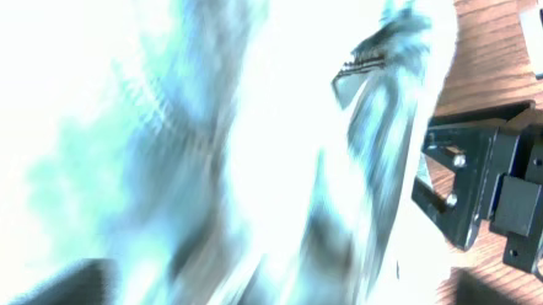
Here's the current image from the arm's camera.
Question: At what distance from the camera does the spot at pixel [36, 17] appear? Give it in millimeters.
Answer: 217 mm.

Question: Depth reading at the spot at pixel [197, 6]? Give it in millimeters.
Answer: 223 mm.

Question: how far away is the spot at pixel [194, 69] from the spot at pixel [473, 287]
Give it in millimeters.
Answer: 182 mm.

